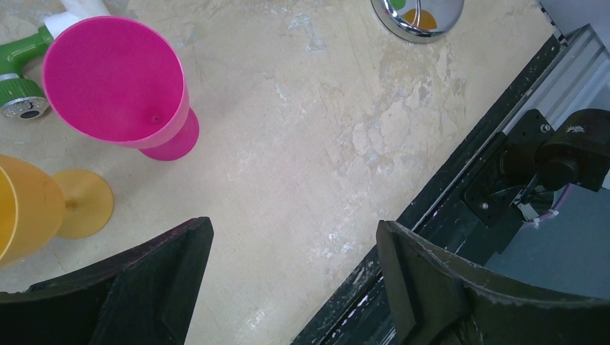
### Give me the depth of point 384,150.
0.429 m, roughly.

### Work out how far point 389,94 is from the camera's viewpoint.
Its depth is about 0.435 m.

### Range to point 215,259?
I'd estimate 0.367 m.

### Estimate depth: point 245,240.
Close to 0.377 m.

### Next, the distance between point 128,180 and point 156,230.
Around 0.065 m, point to point.

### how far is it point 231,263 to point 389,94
Around 0.308 m, point to point.

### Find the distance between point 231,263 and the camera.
Looks like 0.372 m.

